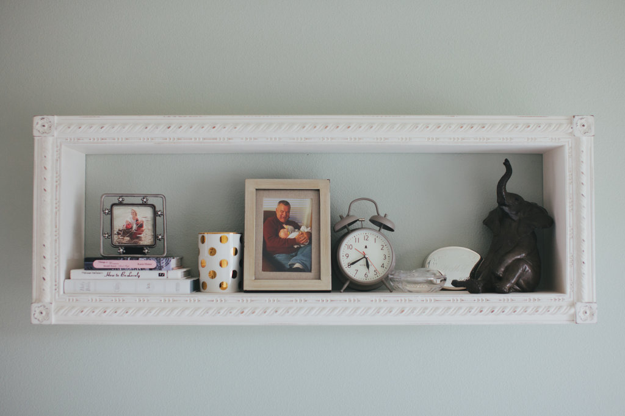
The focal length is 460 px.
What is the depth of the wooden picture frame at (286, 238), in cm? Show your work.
Edges: (287, 179), (287, 290)
Real span ≈ 29.4 cm
Span in the image = 290 - 179 = 111 px
Distance = focal length * real span / span in the image = 460 * 29.4 / 111 = 121.8 cm
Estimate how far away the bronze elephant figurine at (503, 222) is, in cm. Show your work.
Edges: (508, 160), (453, 286)
Real span ≈ 37.1 cm
Span in the image = sqrt((508 - 453)^2 + (286 - 160)^2) = 137 px
Distance = focal length * real span / span in the image = 460 * 37.1 / 137 = 124.6 cm
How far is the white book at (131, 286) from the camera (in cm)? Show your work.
Edges: (63, 286), (199, 286)
Real span ≈ 34.7 cm
Span in the image = 199 - 63 = 136 px
Distance = focal length * real span / span in the image = 460 * 34.7 / 136 = 117.4 cm
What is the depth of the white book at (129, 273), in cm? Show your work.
Edges: (70, 273), (190, 273)
Real span ≈ 30.9 cm
Span in the image = 190 - 70 = 120 px
Distance = focal length * real span / span in the image = 460 * 30.9 / 120 = 118.5 cm
